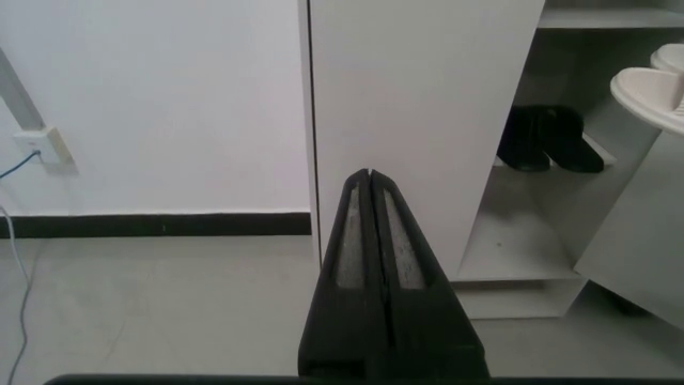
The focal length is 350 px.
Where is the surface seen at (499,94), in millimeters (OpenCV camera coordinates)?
(175, -114, 384)

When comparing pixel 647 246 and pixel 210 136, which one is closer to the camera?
pixel 647 246

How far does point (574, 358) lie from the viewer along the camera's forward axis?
24.62 inches

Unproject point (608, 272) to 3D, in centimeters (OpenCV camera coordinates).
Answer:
(42.4, 11.7, 55.1)

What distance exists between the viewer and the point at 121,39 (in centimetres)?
57.0

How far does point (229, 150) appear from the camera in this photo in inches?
27.60

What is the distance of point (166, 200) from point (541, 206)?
79.7 centimetres

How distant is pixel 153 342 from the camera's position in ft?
2.113

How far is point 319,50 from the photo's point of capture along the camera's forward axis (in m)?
0.341

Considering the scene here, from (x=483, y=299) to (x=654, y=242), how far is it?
11.24 inches

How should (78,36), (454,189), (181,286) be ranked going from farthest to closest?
(181,286), (78,36), (454,189)

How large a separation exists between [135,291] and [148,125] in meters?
0.341

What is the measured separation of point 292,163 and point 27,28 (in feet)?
1.561

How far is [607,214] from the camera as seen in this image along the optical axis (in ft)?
1.686

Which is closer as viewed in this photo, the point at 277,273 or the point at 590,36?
the point at 590,36

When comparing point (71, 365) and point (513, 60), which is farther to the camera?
point (71, 365)

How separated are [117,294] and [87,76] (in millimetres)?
427

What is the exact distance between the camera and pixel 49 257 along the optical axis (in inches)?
31.17

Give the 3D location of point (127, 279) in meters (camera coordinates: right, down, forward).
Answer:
(-0.454, 0.173, 0.746)

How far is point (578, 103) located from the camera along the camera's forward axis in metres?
0.603

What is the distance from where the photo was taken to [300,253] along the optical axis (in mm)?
793

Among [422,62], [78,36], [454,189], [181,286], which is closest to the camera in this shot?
[422,62]

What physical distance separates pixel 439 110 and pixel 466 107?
0.030m
